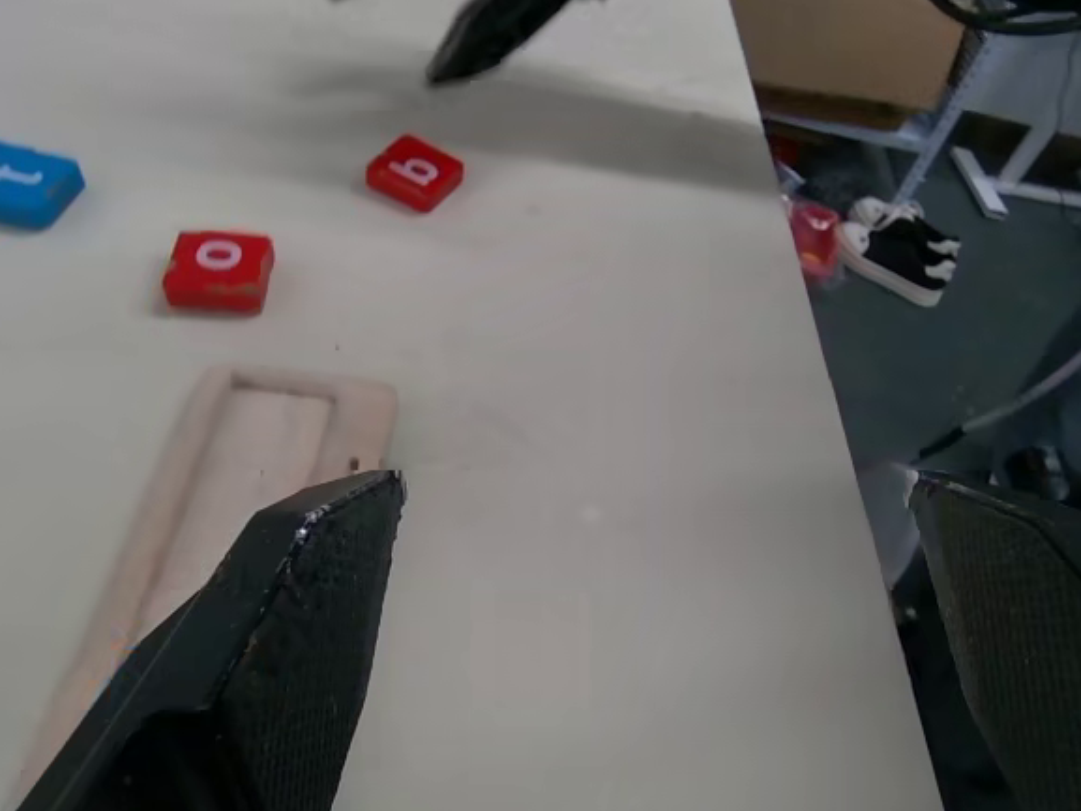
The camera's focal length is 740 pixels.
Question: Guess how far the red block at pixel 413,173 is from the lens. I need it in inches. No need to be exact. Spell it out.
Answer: Twelve inches.

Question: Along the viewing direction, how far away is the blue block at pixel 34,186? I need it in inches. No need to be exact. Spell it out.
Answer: Ten inches.

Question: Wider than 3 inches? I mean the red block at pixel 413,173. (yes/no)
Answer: No.

